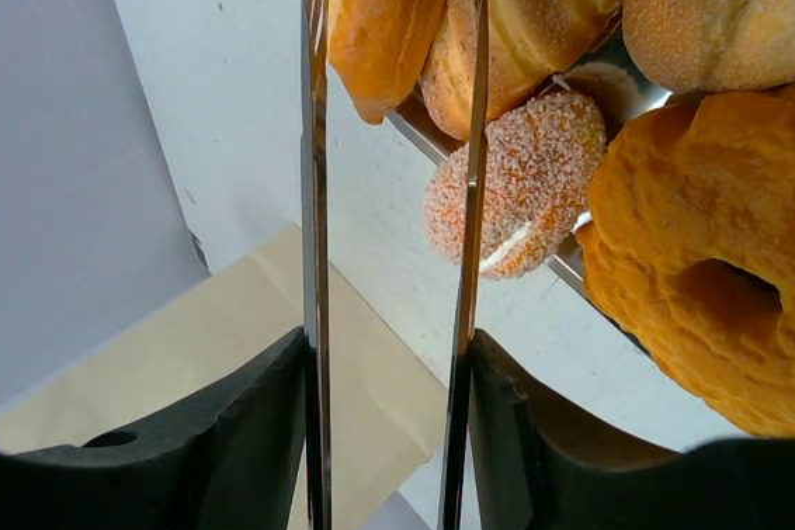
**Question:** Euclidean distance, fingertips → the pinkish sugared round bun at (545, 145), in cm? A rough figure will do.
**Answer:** 11 cm

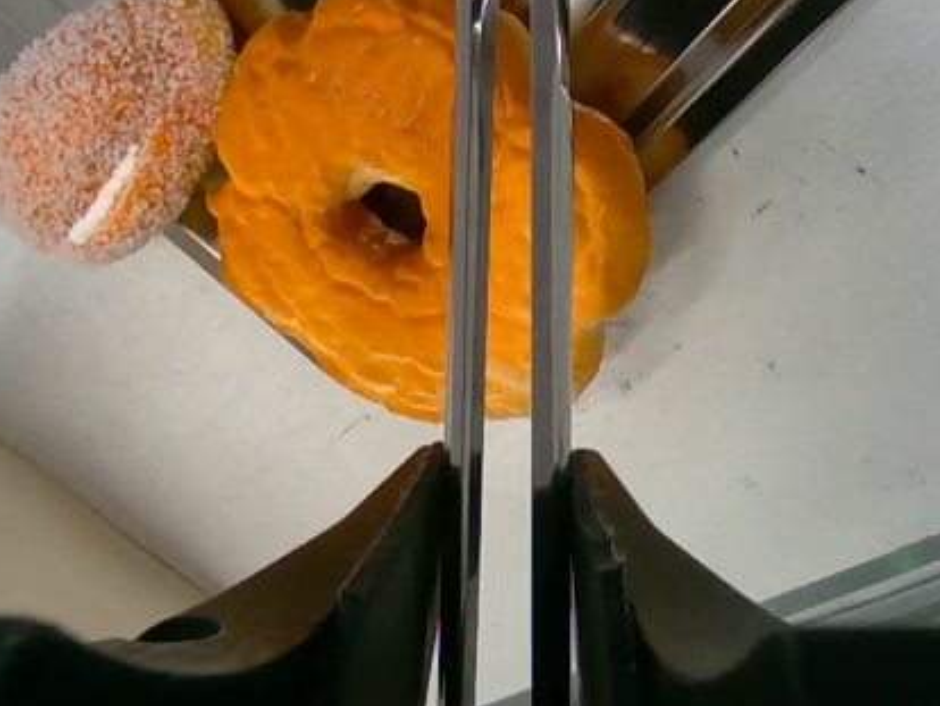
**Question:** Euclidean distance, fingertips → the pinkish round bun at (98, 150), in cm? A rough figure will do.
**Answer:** 19 cm

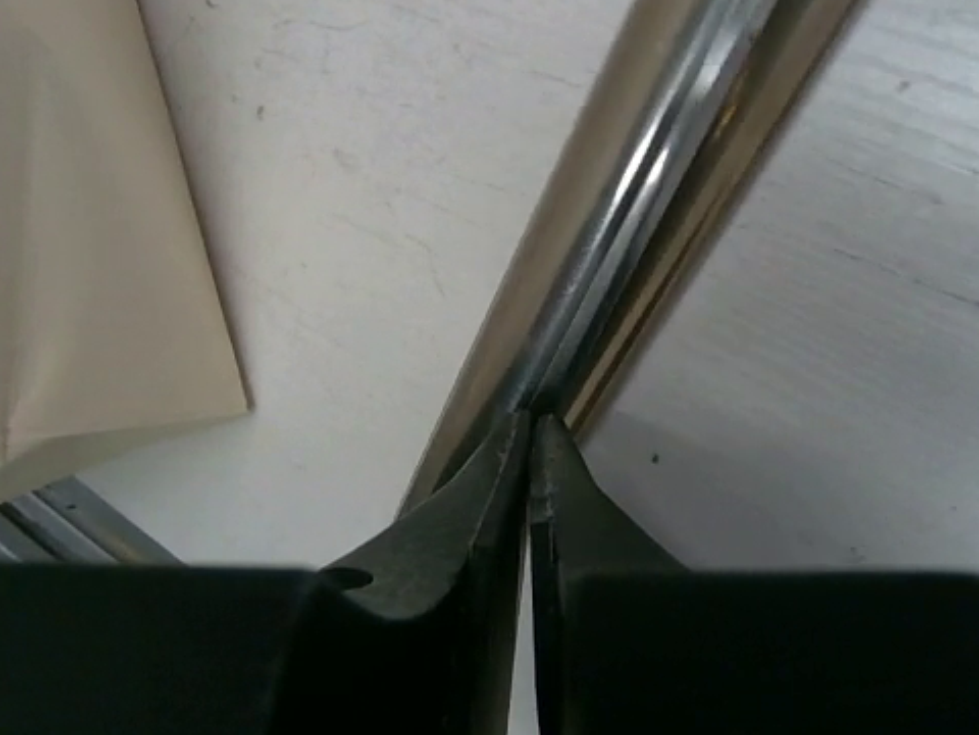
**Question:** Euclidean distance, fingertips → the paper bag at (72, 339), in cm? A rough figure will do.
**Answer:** 10 cm

